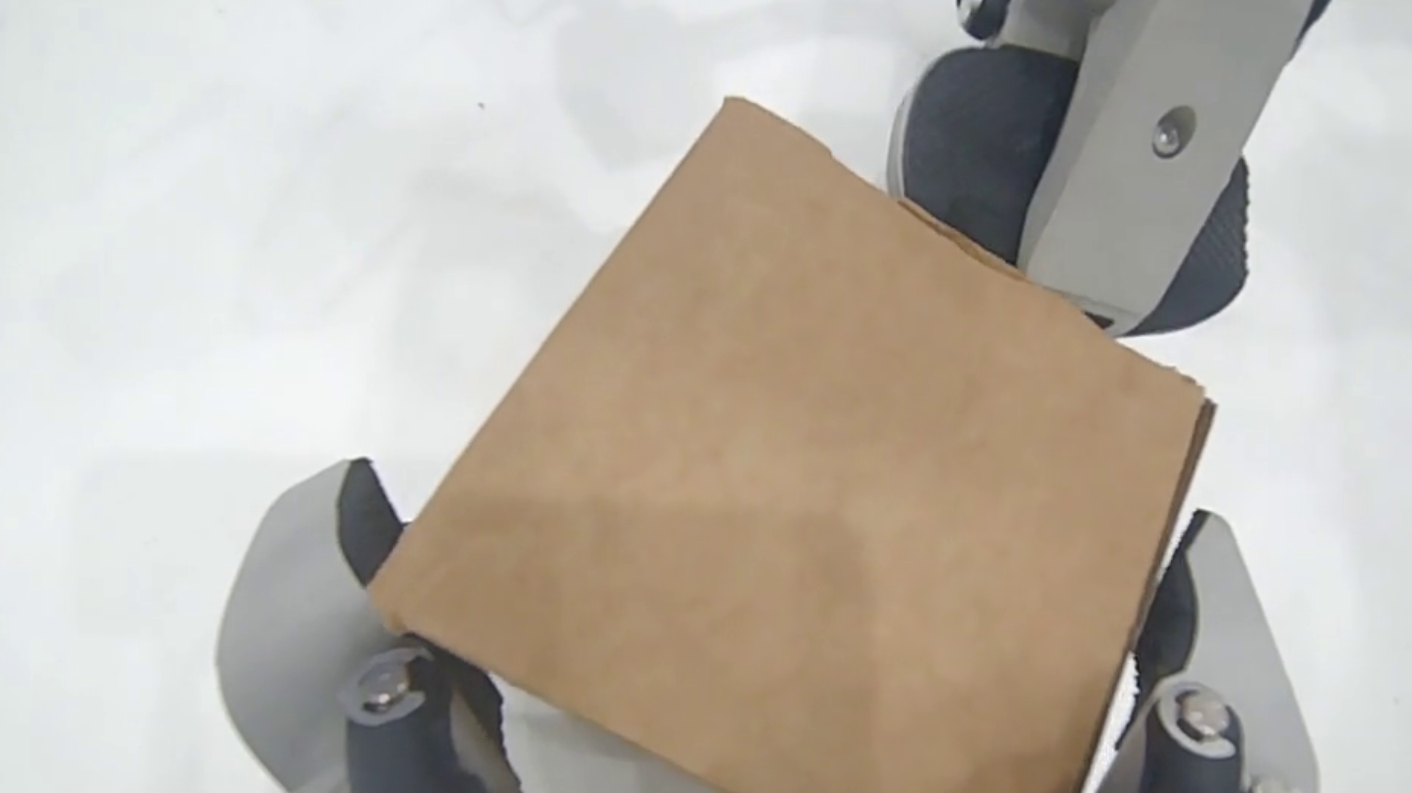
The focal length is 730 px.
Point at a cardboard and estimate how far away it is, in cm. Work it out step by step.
Location: (825, 510)
Edge pixels: (541, 350), (1128, 648)
Apparent size = sqrt((1128 - 541)^2 + (648 - 350)^2) = 658 px
Real size: about 8.5 cm
Depth = focal length * real size / apparent size = 730 * 8.5 / 658 = 9.4 cm
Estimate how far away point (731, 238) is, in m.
0.099
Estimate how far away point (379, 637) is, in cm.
8.4
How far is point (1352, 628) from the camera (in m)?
0.201
